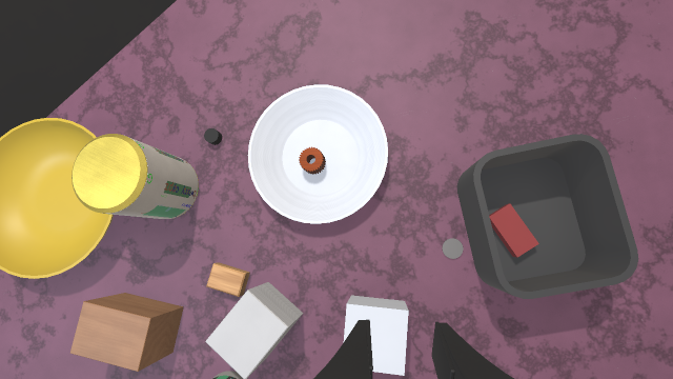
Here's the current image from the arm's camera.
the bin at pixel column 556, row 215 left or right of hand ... Right
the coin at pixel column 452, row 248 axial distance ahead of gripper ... 246 millimetres
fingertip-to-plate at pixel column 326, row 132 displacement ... Left by 49 millimetres, up by 28 millimetres and forward by 310 millimetres
